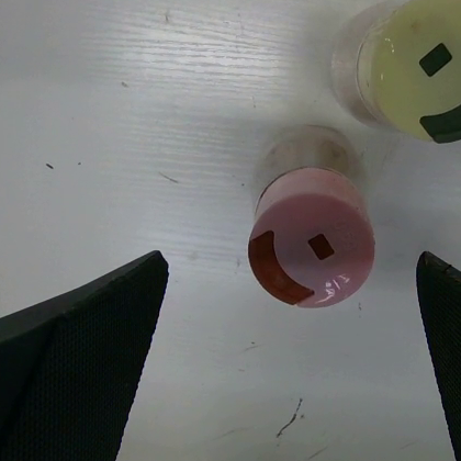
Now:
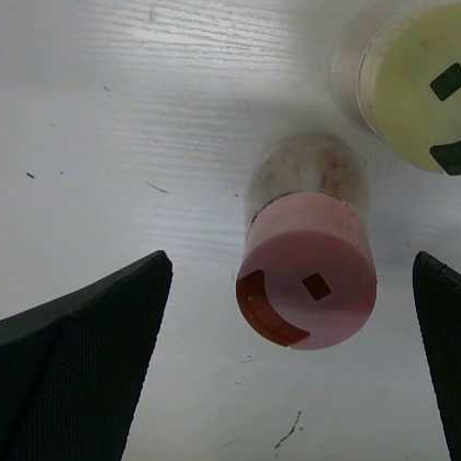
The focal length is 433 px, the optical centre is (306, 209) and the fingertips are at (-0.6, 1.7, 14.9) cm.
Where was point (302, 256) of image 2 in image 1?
[308, 217]
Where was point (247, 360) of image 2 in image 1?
[250, 347]
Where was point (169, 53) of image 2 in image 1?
[182, 51]
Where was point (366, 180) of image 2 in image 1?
[363, 167]
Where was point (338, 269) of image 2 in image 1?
[340, 229]
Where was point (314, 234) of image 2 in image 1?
[318, 196]
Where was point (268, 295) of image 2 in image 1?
[277, 256]
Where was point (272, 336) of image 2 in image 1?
[281, 295]
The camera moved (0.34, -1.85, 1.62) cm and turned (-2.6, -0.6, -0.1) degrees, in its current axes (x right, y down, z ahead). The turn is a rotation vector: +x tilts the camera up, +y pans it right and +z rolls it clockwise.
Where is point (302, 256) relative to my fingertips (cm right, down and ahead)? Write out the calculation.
In image 1: (308, 217)
Lens distortion: small
With the camera's turn undone = (308, 217) rotated by (2.6, 0.6, 0.1) degrees = (313, 197)
Disparity in y = 197 - 256 = -59 px
Pixels from centre = 197 - 209 = -12 px
Depth = (focal length · move down - pixels from centre · move ahead) / disparity = (433 · (-1.85) - (-12) · 1.62) / (-59) = (-801.05 - (-19.44)) / (-59) = -781.61 / (-59) = 13.2 cm
Right of the camera = (x - centre x) · depth / focal length = (302 - 306) · 13.2 / 433 = -0.1 cm
Down from the camera = (y - centre y) · depth / focal length = (256 - 209) · 13.2 / 433 = 1.4 cm
Offset = (right, down, depth) - fingertips = (-0.1, 1.4, 13.2) - (-0.6, 1.7, 14.9) = (0.5, -0.3, -1.7) cm
Between the fingers? maybe
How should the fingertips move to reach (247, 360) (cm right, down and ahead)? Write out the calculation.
In image 1: (250, 347)
Lens distortion: small
With the camera's turn undone = (250, 347) rotated by (2.6, 0.6, 0.1) degrees = (255, 325)
Disparity in y = 325 - 360 = -35 px
Pixels from centre = 325 - 209 = 116 px
Depth = (focal length · move down - pixels from centre · move ahead) / disparity = (433 · (-1.85) - 116 · 1.62) / (-35) = (-801.05 - 187.92) / (-35) = -988.97 / (-35) = 28.3 cm
Right of the camera = (x - centre x) · depth / focal length = (247 - 306) · 28.3 / 433 = -3.9 cm
Down from the camera = (y - centre y) · depth / focal length = (360 - 209) · 28.3 / 433 = 9.9 cm
Offset = (right, down, depth) - fingertips = (-3.9, 9.9, 28.3) - (-0.6, 1.7, 14.9) = (-3.3, 8.2, 13.4) cm
Between the fingers? no
